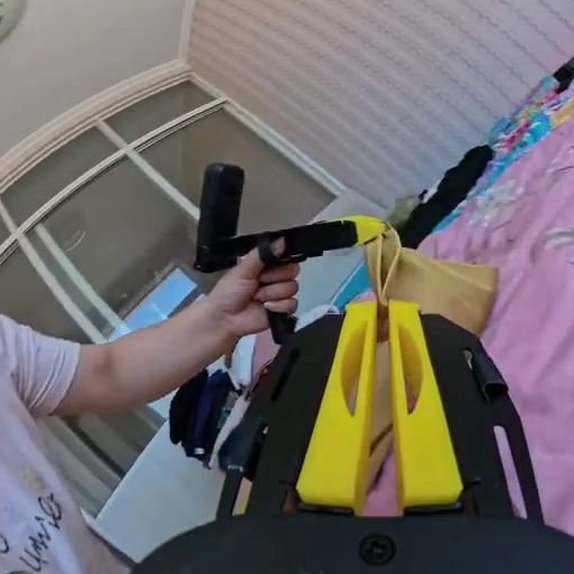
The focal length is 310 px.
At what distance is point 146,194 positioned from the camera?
2170mm

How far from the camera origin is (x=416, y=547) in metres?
0.04

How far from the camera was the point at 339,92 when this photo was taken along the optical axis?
1926 mm

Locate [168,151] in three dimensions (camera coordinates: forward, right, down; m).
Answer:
(2.344, -0.977, -1.040)

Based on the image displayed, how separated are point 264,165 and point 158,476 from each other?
230.3 cm

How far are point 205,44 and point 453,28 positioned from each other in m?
2.08

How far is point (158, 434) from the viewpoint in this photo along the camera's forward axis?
160.4cm

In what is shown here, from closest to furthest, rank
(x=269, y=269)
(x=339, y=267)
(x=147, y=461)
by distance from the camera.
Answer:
1. (x=269, y=269)
2. (x=147, y=461)
3. (x=339, y=267)

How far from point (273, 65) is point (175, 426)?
7.813 ft

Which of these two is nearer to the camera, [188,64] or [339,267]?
[339,267]

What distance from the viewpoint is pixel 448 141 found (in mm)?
1662

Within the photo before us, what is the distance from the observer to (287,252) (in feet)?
0.97

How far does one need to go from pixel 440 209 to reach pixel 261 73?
6.708 feet

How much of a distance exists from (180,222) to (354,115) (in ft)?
4.57

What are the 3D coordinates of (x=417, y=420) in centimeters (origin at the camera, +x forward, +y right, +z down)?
(6.6, 3.0, 3.2)

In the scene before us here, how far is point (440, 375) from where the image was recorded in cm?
7.5

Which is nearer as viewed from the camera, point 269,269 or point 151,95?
point 269,269

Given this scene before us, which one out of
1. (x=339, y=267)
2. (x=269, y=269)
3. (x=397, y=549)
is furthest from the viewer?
(x=339, y=267)

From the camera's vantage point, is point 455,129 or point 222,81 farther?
point 222,81

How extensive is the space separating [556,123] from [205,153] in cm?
243.0

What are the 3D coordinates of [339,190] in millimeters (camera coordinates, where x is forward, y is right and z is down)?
(2492, 404, -791)

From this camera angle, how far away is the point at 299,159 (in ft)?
8.35

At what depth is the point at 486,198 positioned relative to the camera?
1.656ft
